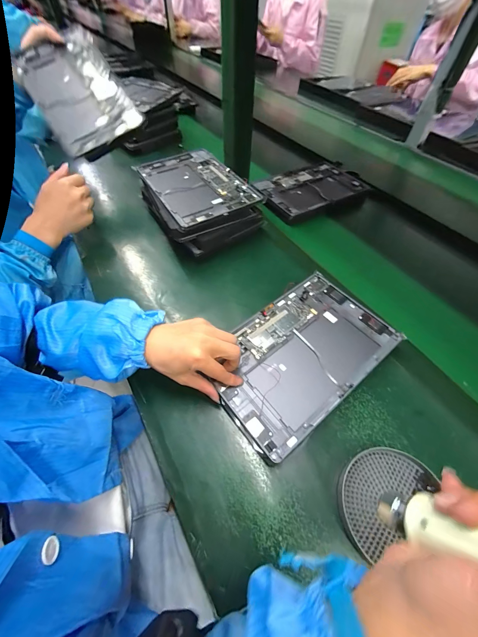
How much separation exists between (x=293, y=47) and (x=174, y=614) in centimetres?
212.5

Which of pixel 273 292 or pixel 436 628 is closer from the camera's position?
pixel 436 628

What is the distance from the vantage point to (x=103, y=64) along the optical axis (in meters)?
0.539

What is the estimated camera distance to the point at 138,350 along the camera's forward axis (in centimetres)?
29.7

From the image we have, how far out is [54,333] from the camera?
32.8cm

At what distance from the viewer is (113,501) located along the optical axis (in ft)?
1.144

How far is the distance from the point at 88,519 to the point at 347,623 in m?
0.309

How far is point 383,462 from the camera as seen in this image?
0.978 ft

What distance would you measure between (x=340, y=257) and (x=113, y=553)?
0.562 m

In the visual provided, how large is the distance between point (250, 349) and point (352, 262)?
0.293 metres

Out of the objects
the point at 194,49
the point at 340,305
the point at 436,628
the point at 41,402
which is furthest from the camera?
the point at 194,49

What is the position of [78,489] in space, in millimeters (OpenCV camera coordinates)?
(-184, 195, 292)

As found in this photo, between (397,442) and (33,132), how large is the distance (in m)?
1.172

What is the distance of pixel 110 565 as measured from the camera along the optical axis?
267 millimetres

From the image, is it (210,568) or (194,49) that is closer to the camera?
(210,568)

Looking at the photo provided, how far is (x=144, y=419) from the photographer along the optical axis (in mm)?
337

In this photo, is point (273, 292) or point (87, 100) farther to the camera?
point (87, 100)

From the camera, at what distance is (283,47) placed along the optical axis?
142.5cm

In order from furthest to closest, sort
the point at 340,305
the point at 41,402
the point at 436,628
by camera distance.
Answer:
the point at 340,305 → the point at 41,402 → the point at 436,628

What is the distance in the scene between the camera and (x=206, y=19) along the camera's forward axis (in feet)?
6.110

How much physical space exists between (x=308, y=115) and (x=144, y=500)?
1.443 m

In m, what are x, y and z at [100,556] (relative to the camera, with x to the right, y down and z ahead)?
(-0.146, 0.249, 0.268)

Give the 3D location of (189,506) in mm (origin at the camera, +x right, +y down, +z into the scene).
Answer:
(-54, 207, 281)
